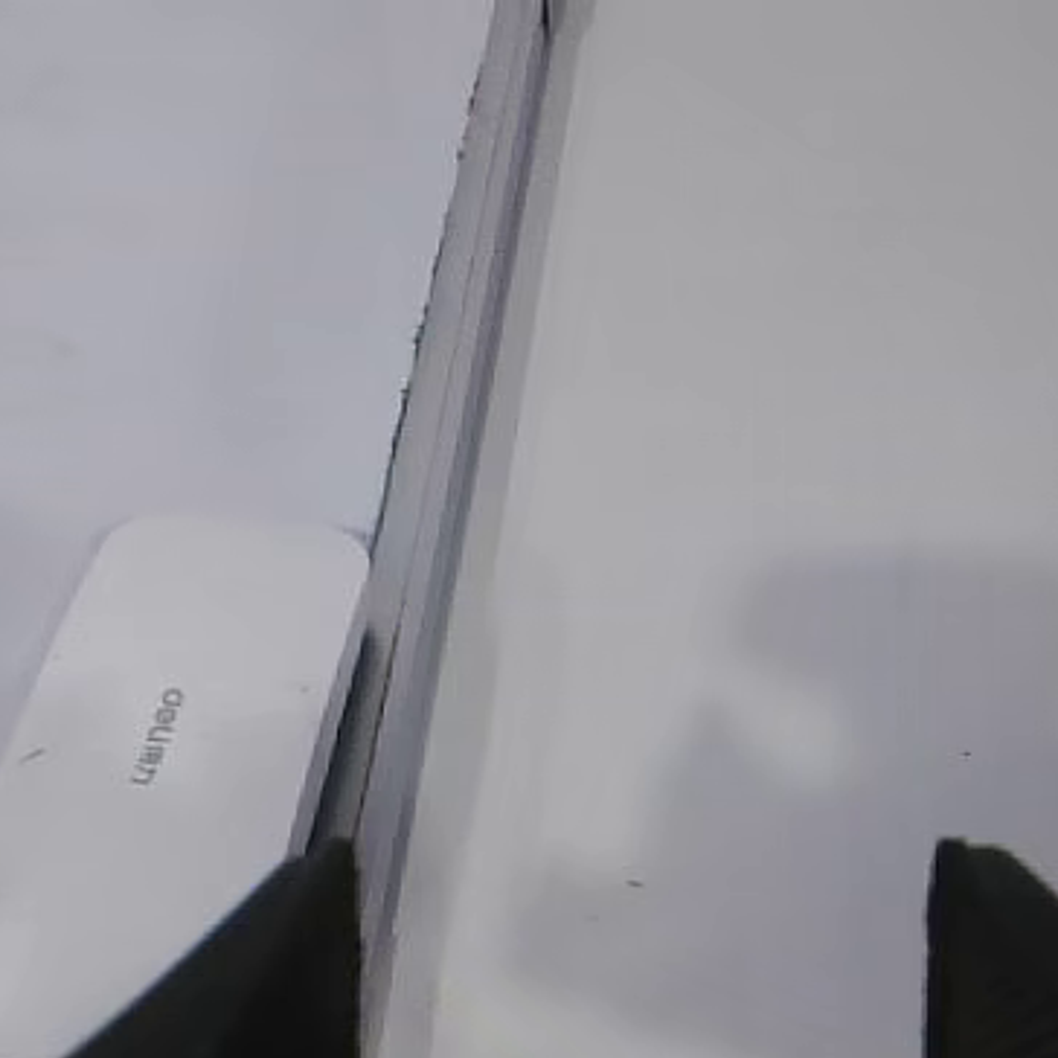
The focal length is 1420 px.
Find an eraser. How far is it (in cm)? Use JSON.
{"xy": [146, 789], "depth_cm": 29.1}
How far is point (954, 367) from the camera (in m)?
0.431
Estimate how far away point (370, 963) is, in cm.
31.6
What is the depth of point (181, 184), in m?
0.447
